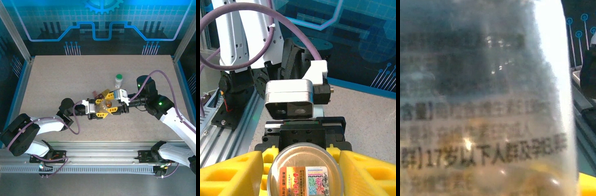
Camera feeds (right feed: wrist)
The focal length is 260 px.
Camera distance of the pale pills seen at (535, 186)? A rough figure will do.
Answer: 5cm.
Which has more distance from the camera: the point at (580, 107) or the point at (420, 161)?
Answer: The point at (580, 107).
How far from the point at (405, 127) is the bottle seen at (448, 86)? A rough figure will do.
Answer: 1cm.
